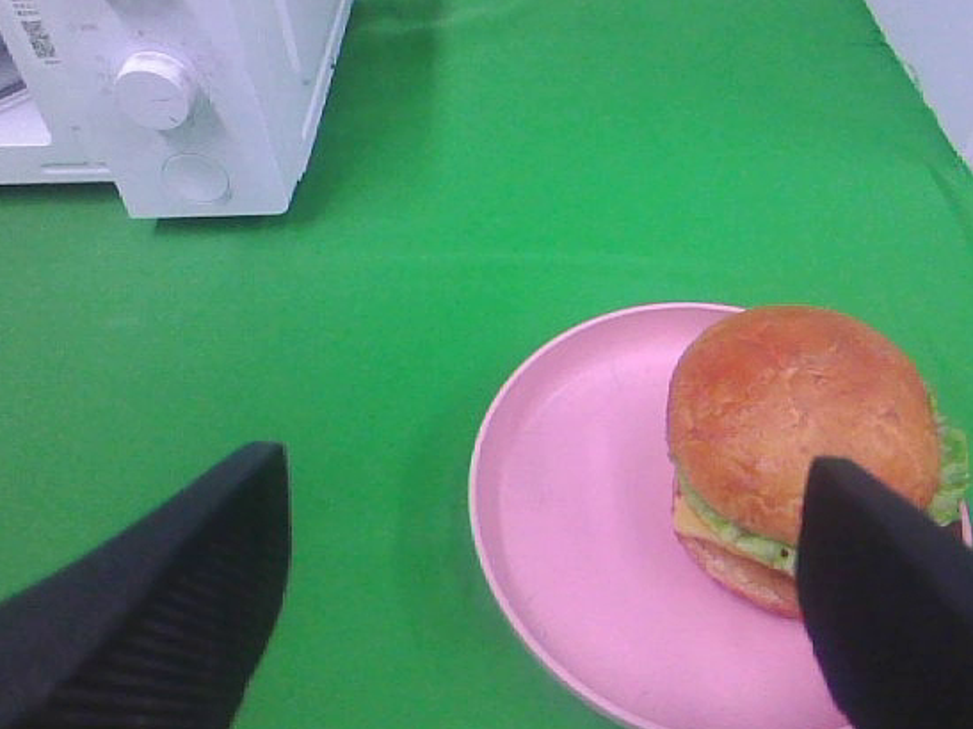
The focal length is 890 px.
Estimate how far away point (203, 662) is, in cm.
9.2
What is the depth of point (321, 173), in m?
0.585
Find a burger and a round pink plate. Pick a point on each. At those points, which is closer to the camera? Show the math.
Burger: pixel (794, 418), depth ~ 32.2 cm
Round pink plate: pixel (570, 507), depth ~ 39.3 cm
Compare the depths: 32.2 < 39.3
Closer to the camera: burger
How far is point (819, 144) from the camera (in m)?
0.603
